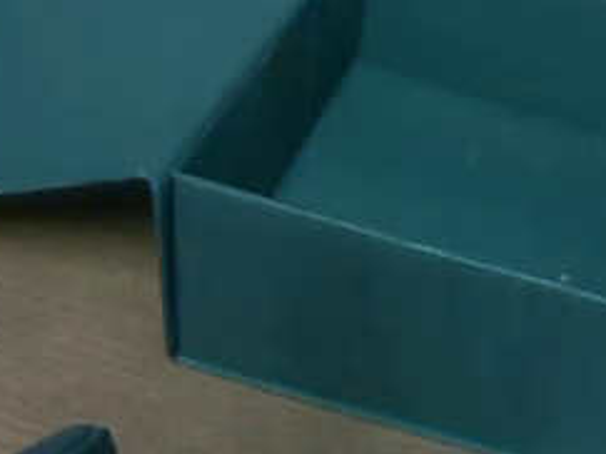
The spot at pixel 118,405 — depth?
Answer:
Approximately 27 centimeters.
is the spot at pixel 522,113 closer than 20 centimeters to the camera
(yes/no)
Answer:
No.
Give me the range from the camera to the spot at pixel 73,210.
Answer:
Approximately 33 centimeters.
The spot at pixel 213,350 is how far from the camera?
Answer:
Approximately 28 centimeters.
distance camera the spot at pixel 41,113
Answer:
Approximately 30 centimeters.
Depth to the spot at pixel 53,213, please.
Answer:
Approximately 33 centimeters.
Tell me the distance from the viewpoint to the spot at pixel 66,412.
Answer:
Approximately 27 centimeters.
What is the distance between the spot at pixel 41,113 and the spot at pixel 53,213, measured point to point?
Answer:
Approximately 5 centimeters.
